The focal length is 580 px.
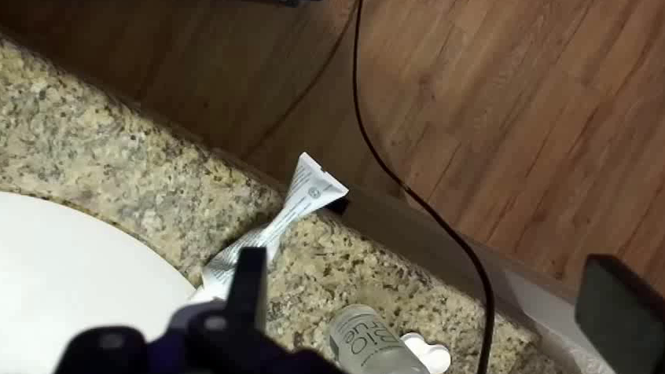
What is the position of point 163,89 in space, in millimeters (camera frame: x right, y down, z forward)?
(-424, -246, 1454)

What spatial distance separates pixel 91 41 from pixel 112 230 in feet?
3.225

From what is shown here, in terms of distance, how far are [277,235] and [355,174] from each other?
1039 mm

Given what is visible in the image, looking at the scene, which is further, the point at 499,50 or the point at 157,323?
the point at 499,50

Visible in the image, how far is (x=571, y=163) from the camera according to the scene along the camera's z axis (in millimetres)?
1686

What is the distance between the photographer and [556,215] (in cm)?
170.3

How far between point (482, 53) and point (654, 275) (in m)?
0.913

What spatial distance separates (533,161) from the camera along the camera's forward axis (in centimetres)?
166.0

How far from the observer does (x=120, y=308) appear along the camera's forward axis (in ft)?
1.943

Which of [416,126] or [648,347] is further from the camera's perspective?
[416,126]

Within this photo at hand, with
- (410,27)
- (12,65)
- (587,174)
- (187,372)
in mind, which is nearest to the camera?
(187,372)

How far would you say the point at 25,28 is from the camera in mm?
1366

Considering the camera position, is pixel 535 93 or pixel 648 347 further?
pixel 535 93

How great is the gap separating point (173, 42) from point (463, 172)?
0.845 metres

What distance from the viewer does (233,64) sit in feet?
4.864

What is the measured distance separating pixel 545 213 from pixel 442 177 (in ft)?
1.120

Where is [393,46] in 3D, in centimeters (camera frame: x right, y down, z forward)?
(15.9, -36.6, 151.9)

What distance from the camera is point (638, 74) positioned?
1687 mm

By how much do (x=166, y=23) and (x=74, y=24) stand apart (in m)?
0.214

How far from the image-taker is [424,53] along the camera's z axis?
1542mm

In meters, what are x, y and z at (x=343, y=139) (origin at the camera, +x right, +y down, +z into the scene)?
(0.029, -0.129, 1.573)

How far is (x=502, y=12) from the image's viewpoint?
61.90 inches

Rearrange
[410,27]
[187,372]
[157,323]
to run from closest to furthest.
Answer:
[187,372], [157,323], [410,27]
